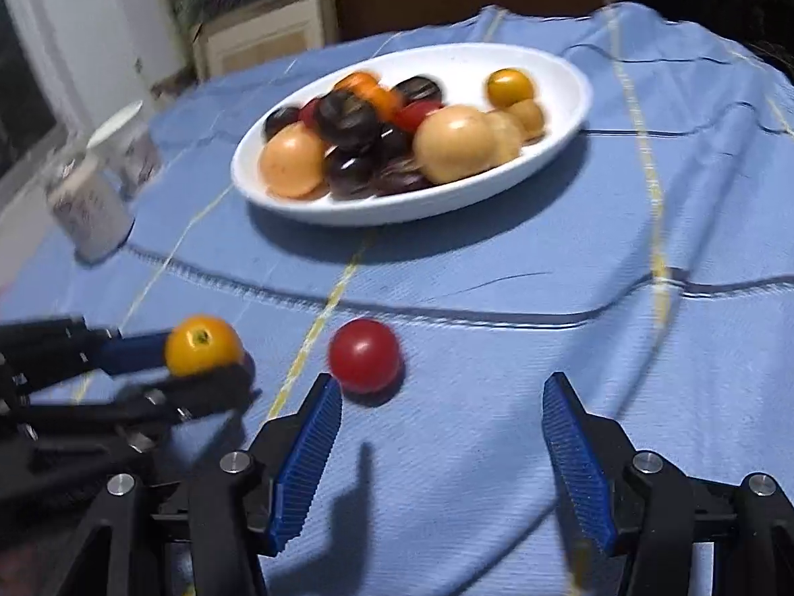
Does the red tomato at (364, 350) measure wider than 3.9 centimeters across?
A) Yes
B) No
B) No
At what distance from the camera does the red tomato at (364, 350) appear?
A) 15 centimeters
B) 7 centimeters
A) 15 centimeters
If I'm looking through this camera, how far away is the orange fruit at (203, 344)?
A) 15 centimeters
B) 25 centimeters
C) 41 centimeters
A) 15 centimeters
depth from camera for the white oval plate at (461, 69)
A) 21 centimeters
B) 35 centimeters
B) 35 centimeters
